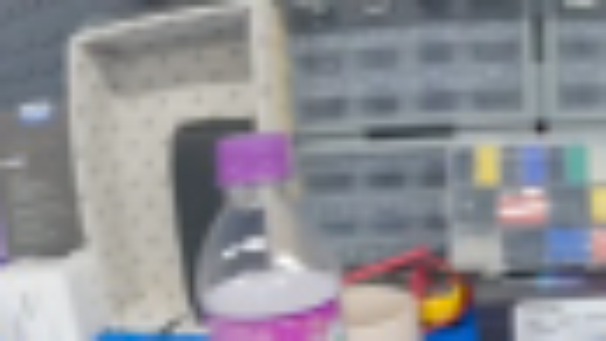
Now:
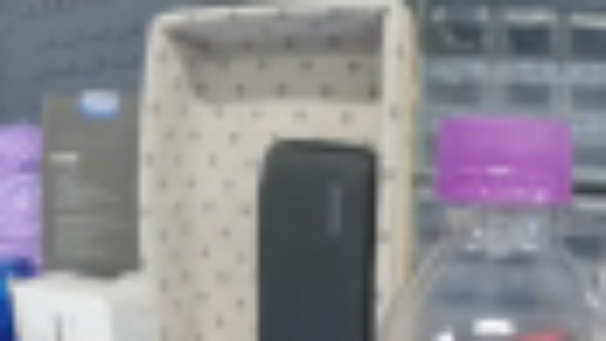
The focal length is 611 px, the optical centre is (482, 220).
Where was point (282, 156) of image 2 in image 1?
[186, 135]
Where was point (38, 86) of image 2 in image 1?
out of view
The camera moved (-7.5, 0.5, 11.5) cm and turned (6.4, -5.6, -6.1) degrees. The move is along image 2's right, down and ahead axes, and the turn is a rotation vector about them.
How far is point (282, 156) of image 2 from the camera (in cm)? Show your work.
Match in image 1: (186, 135)
Lens distortion: too large to triangulate
Depth ≈ 48.5 cm
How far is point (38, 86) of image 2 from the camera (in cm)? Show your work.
Match in image 1: out of view, so can't triangulate
Depth ≈ 79.8 cm
